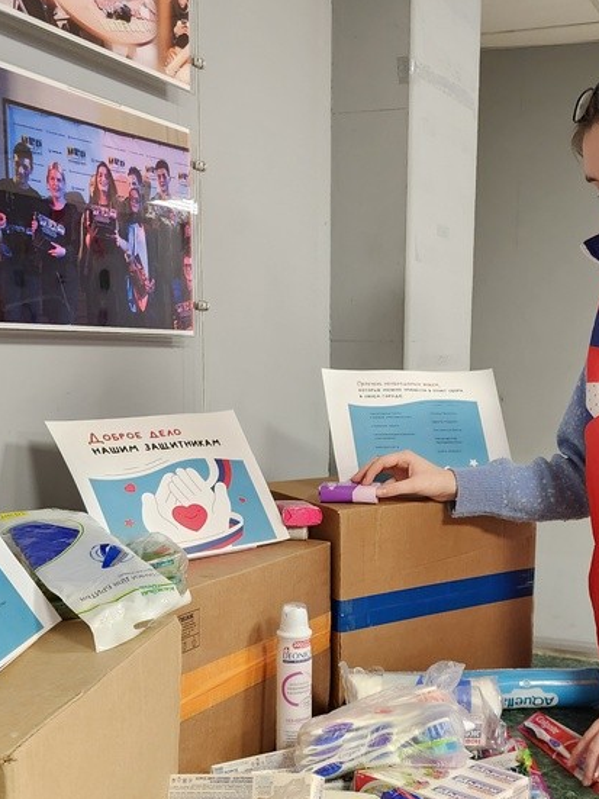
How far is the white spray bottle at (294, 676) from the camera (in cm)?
102.9
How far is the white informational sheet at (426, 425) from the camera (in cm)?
144.8
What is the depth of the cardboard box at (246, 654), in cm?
102.9
